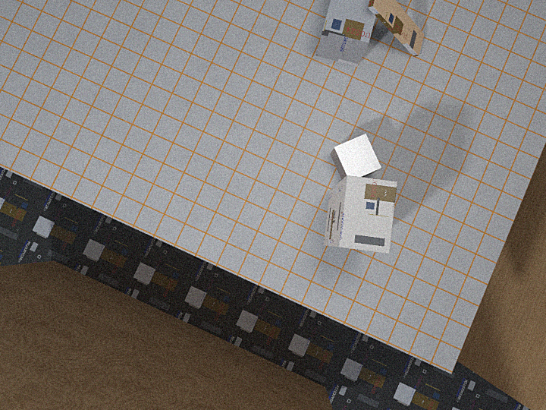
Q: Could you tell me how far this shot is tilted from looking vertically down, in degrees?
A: 5
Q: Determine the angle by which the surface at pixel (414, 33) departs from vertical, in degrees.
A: 45
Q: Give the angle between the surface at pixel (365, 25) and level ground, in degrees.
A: 0
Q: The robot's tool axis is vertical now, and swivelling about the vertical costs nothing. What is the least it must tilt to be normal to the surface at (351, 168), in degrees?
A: 0
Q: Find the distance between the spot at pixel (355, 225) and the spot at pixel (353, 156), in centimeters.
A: 17.9
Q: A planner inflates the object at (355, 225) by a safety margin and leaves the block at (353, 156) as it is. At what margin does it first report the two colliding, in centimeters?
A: 1.1
